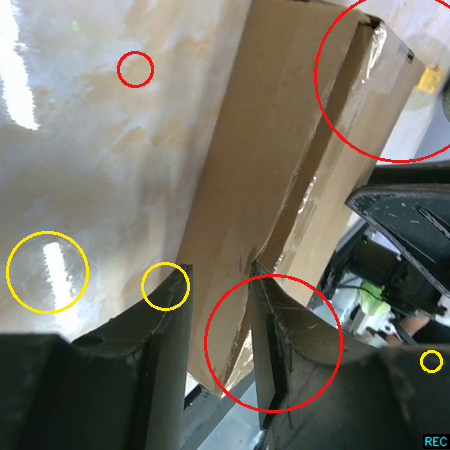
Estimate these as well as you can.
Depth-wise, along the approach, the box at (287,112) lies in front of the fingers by 1.5 in.
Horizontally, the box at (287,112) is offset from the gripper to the right.
